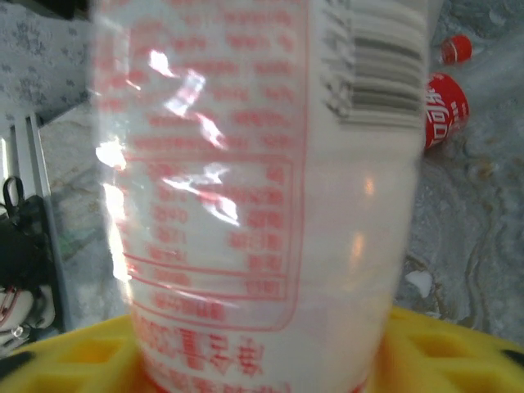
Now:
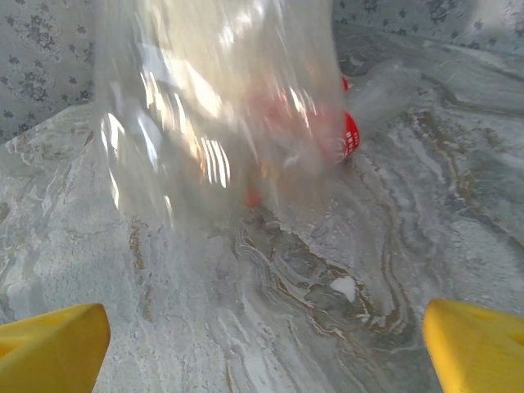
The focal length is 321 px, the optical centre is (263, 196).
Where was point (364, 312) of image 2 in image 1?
[436, 310]
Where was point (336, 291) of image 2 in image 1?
[409, 283]
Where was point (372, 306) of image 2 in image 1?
[446, 307]
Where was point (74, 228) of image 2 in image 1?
hidden
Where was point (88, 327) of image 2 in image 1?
on the gripper
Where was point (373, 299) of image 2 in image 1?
[448, 300]
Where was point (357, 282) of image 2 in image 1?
[435, 280]
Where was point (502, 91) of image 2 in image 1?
out of view
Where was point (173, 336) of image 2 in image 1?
hidden
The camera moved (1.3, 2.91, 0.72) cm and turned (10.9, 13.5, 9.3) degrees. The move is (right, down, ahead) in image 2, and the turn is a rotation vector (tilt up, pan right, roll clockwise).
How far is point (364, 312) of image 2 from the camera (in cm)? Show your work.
Match in image 1: (436, 310)
Lens distortion: small
Corrected for the turn = (436, 310) rotated by (-10.9, -13.5, -9.3) degrees = (377, 345)
Disparity in y = 345 − 312 = 33 px
Pixels from centre = 345 − 196 = 149 px
Depth = (focal length × move down − pixels from centre × move ahead) / disparity = (321 × 2.91 − 149 × 0.72) / 33 = (934.11 − 107.28) / 33 = 826.83 / 33 = 25.1 cm
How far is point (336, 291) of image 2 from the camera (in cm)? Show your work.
Match in image 1: (409, 283)
Lens distortion: small
Corrected for the turn = (409, 283) rotated by (-10.9, -13.5, -9.3) degrees = (348, 324)
Disparity in y = 324 − 291 = 33 px
Pixels from centre = 324 − 196 = 128 px
Depth = (focal length × move down − pixels from centre × move ahead) / disparity = (321 × 2.91 − 128 × 0.72) / 33 = (934.11 − 92.16) / 33 = 841.95 / 33 = 25.5 cm
